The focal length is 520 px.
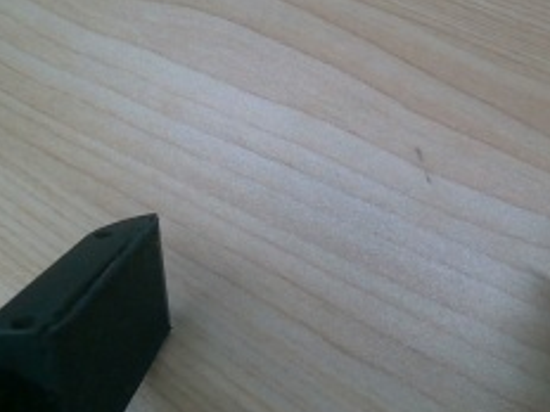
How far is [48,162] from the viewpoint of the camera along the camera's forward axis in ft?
0.428

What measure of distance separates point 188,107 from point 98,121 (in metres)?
0.023

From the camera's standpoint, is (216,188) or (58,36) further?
(58,36)

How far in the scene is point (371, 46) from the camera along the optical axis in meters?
0.142

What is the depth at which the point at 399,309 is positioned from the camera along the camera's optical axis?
4.18 inches

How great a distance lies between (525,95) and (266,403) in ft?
0.329

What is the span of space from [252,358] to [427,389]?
3.5 centimetres

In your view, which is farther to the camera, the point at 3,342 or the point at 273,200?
the point at 273,200

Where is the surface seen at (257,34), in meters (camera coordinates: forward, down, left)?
(0.146, -0.049, 0.005)

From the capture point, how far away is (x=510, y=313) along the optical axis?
104mm

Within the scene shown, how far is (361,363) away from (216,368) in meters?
0.029

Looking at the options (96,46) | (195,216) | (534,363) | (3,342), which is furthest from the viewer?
(96,46)

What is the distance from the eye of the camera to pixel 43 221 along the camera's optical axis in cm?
12.3

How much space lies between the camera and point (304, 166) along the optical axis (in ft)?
0.408

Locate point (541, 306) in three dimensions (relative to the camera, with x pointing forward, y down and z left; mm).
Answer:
(104, 21, -57)

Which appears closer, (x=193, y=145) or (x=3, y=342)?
(x=3, y=342)

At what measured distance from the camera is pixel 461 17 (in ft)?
0.476

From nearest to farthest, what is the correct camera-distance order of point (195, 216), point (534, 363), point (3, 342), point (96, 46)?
point (3, 342) → point (534, 363) → point (195, 216) → point (96, 46)

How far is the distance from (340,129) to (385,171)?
0.054 feet

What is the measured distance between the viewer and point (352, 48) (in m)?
0.142

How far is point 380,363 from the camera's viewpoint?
10.1 centimetres

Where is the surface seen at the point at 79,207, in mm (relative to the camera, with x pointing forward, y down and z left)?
(124, 0, 44)

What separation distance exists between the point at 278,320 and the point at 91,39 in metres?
0.097
